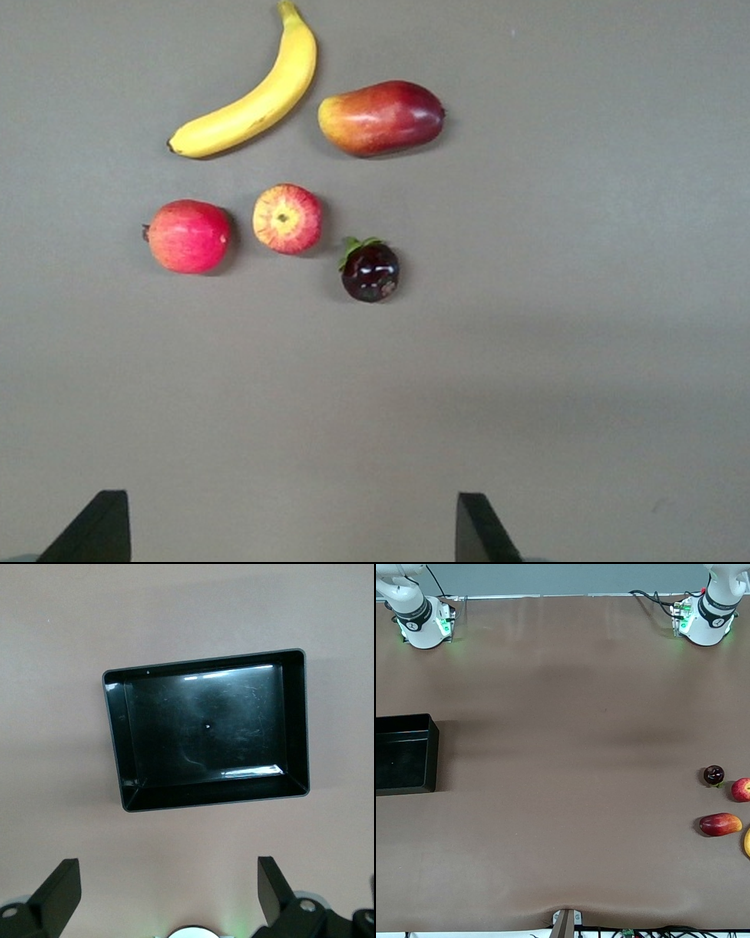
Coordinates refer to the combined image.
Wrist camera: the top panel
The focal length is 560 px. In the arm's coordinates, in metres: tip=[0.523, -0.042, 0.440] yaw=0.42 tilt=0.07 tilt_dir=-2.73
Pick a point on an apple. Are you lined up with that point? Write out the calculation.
Apple: at (287, 218)
Where the gripper would land: (347, 332)
Offset right in the picture ≈ -0.053 m
Offset up in the picture ≈ 0.119 m
Picture right, in the arm's axes = (cos(yaw), sin(yaw)) = (cos(0.42), sin(0.42)) = (0.913, 0.408)
Picture up, in the arm's axes = (-sin(yaw), cos(yaw)) = (-0.408, 0.913)
Move = offset right * picture right + offset up * picture up = -0.053 * (0.913, 0.408) + 0.119 * (-0.408, 0.913) = (-0.097, 0.087) m
Target = tip + move = (0.523, -0.042) + (-0.097, 0.087) = (0.426, 0.045) m
Distance to move = sqrt((-0.097)^2 + 0.087^2) = 0.130 m
Lined up (within 0.02 m)? 0.130 >= 0.02, so no
